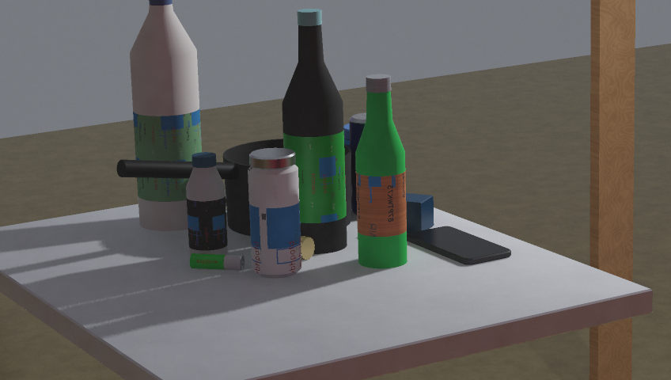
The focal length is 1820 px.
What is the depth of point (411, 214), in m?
2.35
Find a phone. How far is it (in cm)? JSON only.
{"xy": [458, 245], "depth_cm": 226.4}
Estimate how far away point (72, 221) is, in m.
2.47
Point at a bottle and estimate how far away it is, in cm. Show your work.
Pixel: (316, 139)
Opposite edges: (309, 8), (317, 253)
Size in the image = sqrt((317 - 309)^2 + (253 - 8)^2) = 245 px
True size ≈ 30.5 cm
Depth = focal length * true size / size in the image = 1820 * 30.5 / 245 = 226.6 cm
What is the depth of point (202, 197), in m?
2.24
